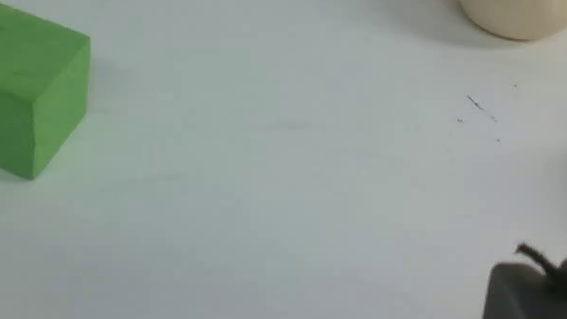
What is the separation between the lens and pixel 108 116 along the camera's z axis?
0.28 m

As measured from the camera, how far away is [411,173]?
0.955ft

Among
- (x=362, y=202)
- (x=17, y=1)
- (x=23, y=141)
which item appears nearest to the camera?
(x=23, y=141)

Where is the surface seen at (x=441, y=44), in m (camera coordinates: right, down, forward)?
(0.062, -0.045, 0.343)

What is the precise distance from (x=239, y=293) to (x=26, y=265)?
2.35 inches

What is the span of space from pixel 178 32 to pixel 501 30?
5.13 inches

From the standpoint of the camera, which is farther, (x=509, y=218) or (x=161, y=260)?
(x=509, y=218)

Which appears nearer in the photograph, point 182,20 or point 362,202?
point 362,202

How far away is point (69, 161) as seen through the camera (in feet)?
0.86

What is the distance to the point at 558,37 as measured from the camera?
36.3 cm

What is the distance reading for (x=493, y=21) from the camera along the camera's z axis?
0.35 metres

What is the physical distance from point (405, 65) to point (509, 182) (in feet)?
0.20

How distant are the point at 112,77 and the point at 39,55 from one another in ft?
0.16

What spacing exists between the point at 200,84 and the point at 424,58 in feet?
0.30

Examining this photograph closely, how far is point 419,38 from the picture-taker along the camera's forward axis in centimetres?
34.3

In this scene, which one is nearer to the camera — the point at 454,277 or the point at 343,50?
the point at 454,277

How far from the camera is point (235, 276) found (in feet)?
0.81

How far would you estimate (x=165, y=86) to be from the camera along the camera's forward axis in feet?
0.97

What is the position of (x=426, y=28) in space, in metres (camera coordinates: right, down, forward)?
(0.057, -0.053, 0.348)

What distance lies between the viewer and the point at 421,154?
0.30 m

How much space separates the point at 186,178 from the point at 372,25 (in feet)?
0.38

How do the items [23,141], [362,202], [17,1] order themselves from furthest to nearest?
1. [17,1]
2. [362,202]
3. [23,141]

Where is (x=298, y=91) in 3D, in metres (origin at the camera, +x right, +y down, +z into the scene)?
(0.005, -0.024, 0.307)
